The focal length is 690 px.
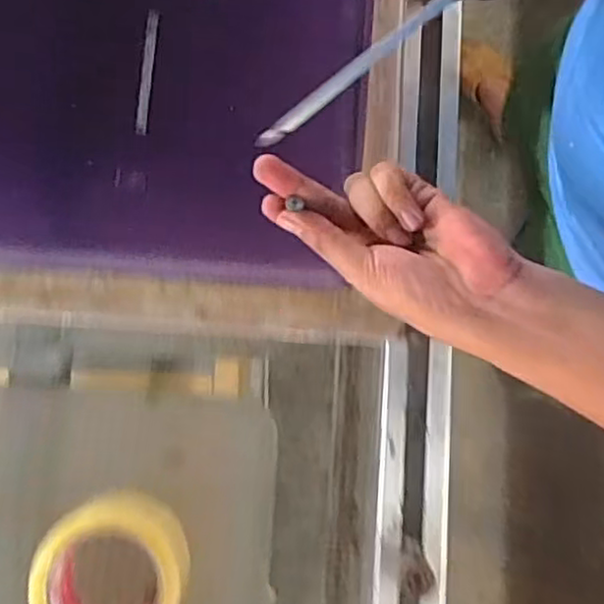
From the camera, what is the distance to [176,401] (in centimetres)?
57.7

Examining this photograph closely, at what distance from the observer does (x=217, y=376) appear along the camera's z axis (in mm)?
582

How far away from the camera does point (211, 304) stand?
52.6cm

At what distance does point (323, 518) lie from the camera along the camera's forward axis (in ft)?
1.917

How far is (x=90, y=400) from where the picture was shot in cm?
57.5

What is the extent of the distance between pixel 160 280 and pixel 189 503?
178 millimetres

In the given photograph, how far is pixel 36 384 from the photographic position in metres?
0.574

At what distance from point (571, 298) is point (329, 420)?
0.872 feet

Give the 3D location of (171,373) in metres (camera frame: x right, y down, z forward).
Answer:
(-0.107, 0.052, 0.576)

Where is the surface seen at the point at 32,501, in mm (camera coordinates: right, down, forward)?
(-210, 147, 571)

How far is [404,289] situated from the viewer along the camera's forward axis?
14.78 inches

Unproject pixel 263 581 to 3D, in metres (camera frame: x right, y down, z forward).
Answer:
(-0.030, 0.205, 0.575)

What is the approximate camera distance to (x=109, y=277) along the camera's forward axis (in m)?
0.525

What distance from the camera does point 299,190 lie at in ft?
1.273
